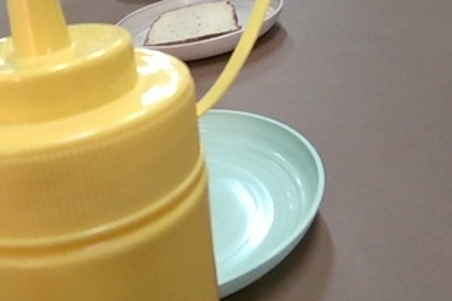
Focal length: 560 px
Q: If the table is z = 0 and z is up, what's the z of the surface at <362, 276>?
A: approximately 0 centimetres
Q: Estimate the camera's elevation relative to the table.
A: approximately 21 centimetres
